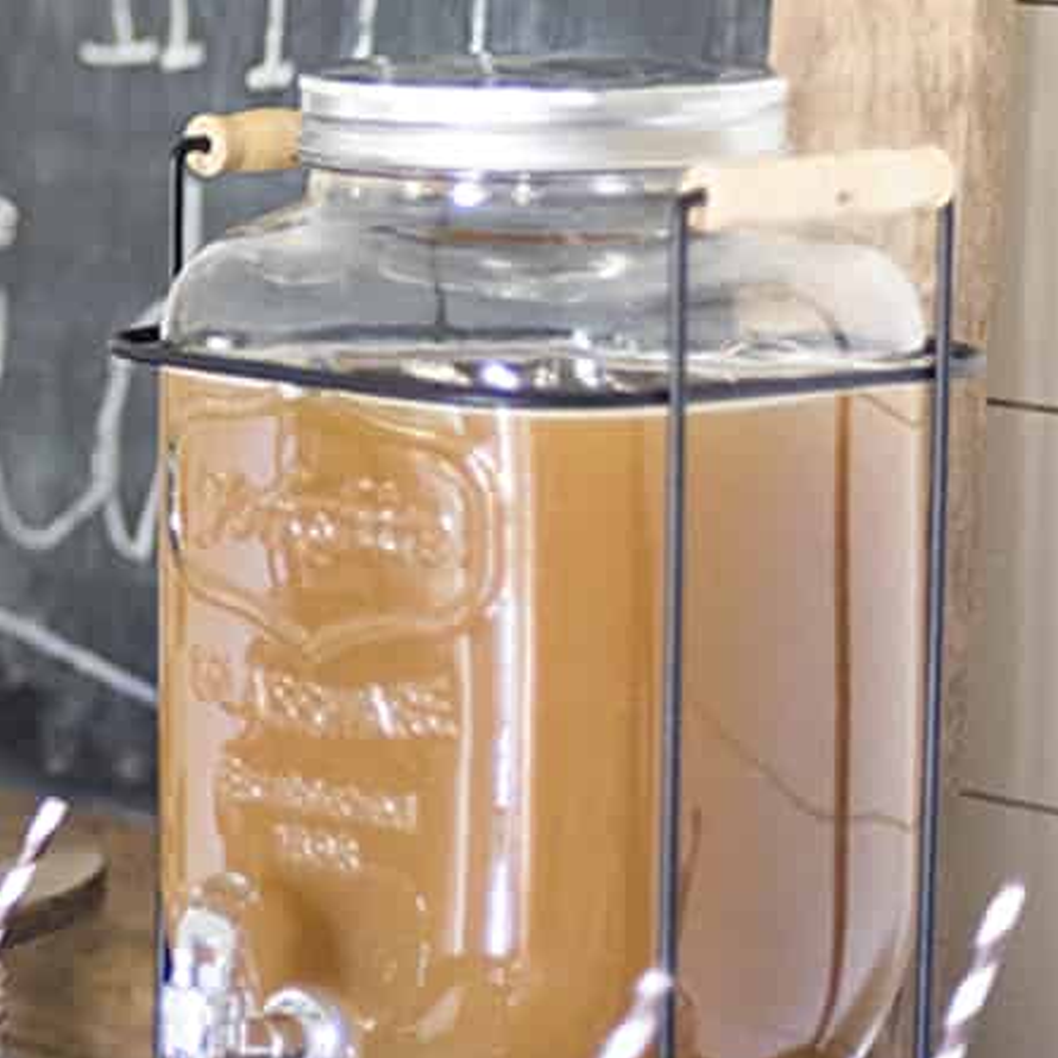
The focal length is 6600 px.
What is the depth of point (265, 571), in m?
1.831
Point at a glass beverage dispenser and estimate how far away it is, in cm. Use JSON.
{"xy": [529, 612], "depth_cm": 177.5}
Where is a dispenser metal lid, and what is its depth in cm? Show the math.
Position in the image: (533, 115)
Opposite edges: (298, 120), (790, 115)
Size in the image = sqrt((790 - 298)^2 + (120 - 115)^2) = 492 px
True size: about 13.6 cm
Distance = focal length * true size / size in the image = 6600 * 13.6 / 492 = 182.4 cm
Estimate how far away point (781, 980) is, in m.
1.816
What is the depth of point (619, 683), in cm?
177.9
